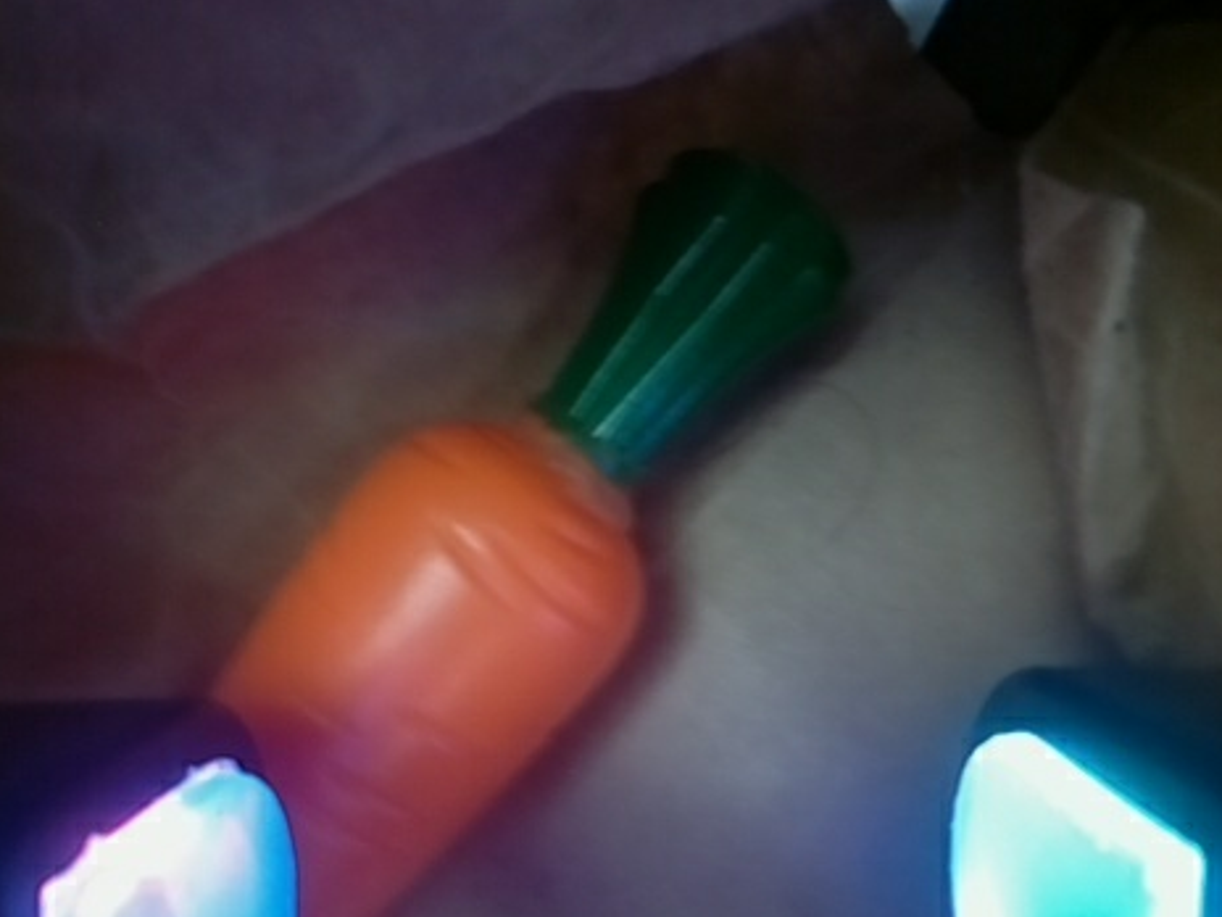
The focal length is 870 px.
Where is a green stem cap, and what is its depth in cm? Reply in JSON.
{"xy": [691, 309], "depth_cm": 8.1}
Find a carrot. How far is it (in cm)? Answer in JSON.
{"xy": [454, 657], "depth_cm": 7.5}
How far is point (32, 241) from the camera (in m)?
0.062
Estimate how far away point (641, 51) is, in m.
0.060
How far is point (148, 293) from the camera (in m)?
0.067
